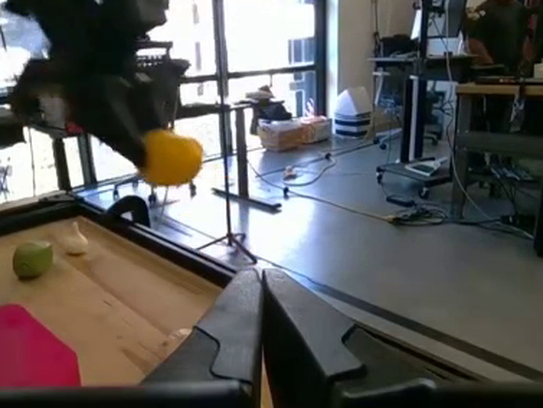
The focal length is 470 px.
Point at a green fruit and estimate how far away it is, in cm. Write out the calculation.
Position in the image: (33, 257)
Endpoints: (13, 260), (52, 260)
Size in pixels = 52 - 13 = 39 px
Physical size ≈ 4.5 cm
Depth = focal length * physical size / size in pixels = 470 * 4.5 / 39 = 54.2 cm
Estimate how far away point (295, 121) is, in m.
4.653
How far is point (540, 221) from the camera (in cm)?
234.6
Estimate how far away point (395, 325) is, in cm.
191.6
